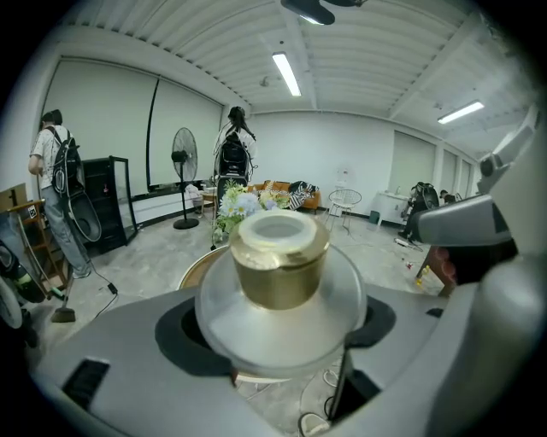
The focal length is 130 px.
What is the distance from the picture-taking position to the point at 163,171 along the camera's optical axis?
5.961 ft

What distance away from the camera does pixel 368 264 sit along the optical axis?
48.98 inches

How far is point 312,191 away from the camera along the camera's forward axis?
125.98 inches

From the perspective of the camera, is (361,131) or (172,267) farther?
(361,131)

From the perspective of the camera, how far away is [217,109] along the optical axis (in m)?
2.454

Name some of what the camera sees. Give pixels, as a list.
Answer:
- container (279,295)
- gold cap (280,259)

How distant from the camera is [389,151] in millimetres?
2418

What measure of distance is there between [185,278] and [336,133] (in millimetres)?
3872

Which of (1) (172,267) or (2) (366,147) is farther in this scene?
(2) (366,147)

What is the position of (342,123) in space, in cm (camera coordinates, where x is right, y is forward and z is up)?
(170.2, 264.3, 244.8)

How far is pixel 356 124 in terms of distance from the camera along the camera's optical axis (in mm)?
2520

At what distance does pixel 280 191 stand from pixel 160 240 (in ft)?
9.114

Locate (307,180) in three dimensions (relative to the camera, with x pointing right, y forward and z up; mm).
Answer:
(860, 3390, 1044)

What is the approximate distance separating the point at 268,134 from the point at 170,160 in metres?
2.674

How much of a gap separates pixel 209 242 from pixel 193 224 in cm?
62.8

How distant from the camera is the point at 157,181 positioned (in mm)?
1747

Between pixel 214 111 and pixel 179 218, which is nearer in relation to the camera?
pixel 179 218

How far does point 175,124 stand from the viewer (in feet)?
5.638
